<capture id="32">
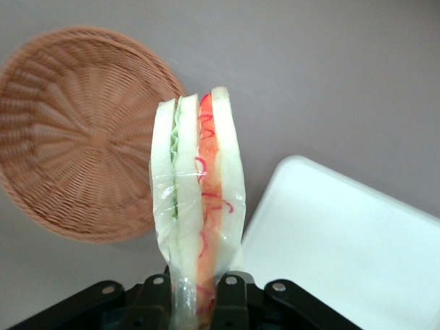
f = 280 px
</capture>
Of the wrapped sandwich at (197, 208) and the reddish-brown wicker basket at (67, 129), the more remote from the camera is the reddish-brown wicker basket.
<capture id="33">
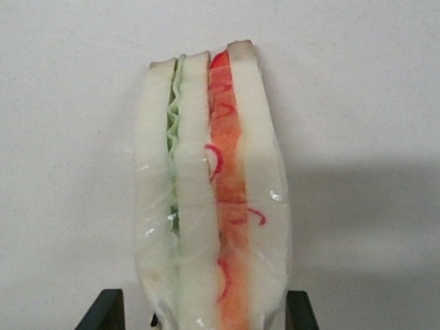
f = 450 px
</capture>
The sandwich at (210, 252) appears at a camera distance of 132 millimetres.
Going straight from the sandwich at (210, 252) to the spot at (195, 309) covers 16 millimetres.
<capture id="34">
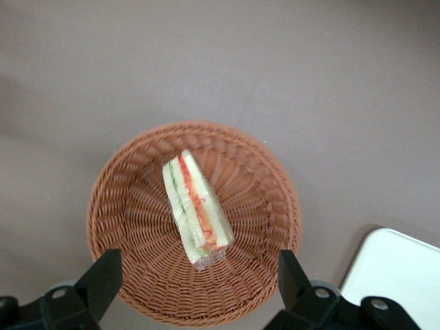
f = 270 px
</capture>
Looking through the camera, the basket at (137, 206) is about 396 millimetres away.
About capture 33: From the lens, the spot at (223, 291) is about 129 millimetres away.
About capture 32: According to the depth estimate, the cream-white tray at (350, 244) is 455 millimetres from the camera.
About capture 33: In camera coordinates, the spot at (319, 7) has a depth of 195 millimetres.
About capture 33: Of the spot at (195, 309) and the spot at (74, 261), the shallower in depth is the spot at (195, 309).
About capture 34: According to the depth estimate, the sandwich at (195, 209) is 309 millimetres from the camera.
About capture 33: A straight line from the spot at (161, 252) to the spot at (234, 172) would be 32 millimetres long.
